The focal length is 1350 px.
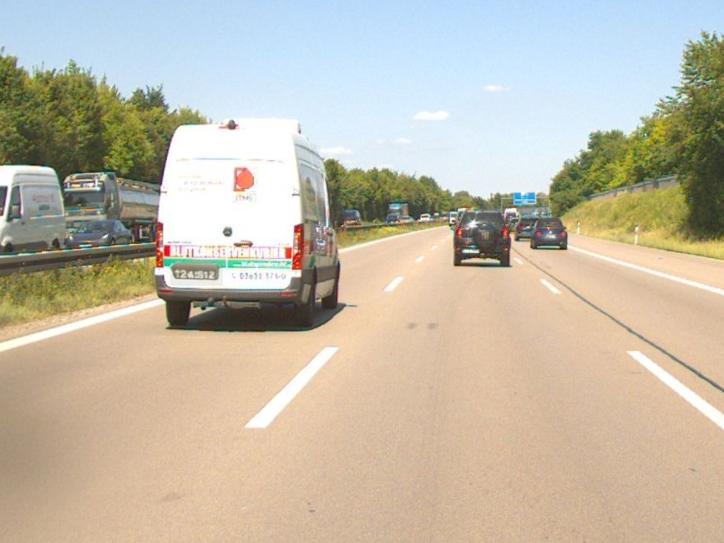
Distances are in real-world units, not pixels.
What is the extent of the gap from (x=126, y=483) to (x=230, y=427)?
201 centimetres

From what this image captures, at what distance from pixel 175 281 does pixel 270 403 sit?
5.56m

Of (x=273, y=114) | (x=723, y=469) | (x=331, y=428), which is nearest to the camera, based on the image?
(x=723, y=469)

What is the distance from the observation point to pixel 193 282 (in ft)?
53.4

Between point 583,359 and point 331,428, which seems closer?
point 331,428

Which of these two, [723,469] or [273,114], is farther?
[273,114]

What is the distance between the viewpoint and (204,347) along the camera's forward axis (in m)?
15.9

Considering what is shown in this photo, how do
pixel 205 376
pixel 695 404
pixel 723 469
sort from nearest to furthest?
pixel 723 469 < pixel 695 404 < pixel 205 376

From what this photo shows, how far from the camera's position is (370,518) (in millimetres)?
6970

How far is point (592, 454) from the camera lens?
869 cm

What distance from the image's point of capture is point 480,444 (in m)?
9.08

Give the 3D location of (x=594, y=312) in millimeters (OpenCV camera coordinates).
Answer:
(3756, 638, 21637)

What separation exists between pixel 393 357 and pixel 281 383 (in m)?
2.49

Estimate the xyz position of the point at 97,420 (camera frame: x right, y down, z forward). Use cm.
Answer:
(-193, 104, 1023)

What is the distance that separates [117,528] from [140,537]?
306 mm

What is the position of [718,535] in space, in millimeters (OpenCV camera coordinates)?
(1725, 1221, 6452)

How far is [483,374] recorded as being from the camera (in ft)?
43.1

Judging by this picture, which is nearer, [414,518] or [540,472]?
[414,518]

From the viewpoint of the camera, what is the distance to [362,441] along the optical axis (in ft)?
30.4

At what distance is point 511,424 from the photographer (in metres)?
10.0

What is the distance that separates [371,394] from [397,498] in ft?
13.5

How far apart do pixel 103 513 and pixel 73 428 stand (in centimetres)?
284

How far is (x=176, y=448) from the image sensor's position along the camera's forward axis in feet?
29.5
